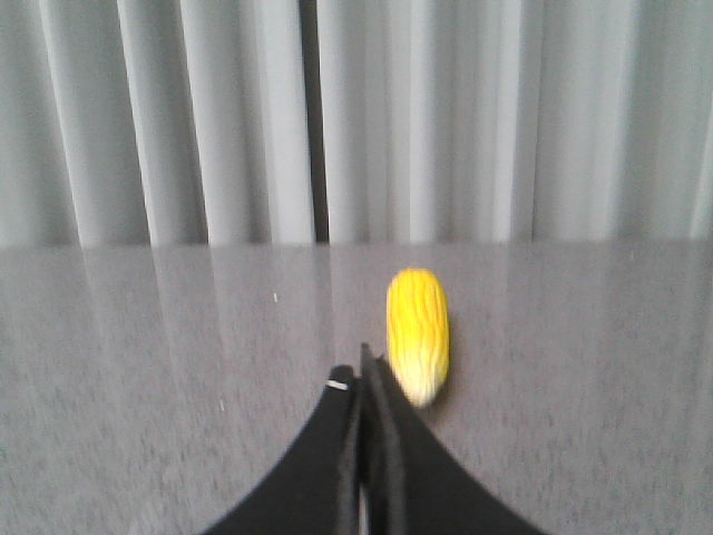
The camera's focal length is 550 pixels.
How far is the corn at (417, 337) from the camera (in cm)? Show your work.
Physical size ≈ 4.4 cm
Edge pixels: (387, 339), (448, 336)
Size in pixels = sqrt((448 - 387)^2 + (339 - 336)^2) = 61 px
Depth = focal length * physical size / size in pixels = 550 * 4.4 / 61 = 39.7 cm
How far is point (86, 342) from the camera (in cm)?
49.6
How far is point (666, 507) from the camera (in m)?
0.281
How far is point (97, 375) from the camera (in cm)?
43.8
